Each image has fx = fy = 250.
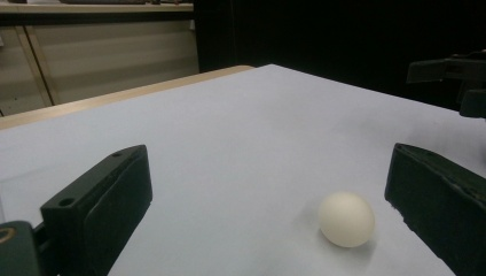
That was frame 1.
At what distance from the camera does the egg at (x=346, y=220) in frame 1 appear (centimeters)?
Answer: 17.6 cm, roughly.
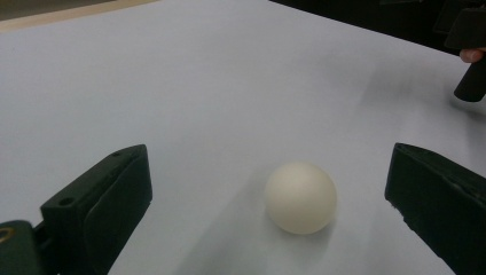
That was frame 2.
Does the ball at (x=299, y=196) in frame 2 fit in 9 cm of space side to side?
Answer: Yes.
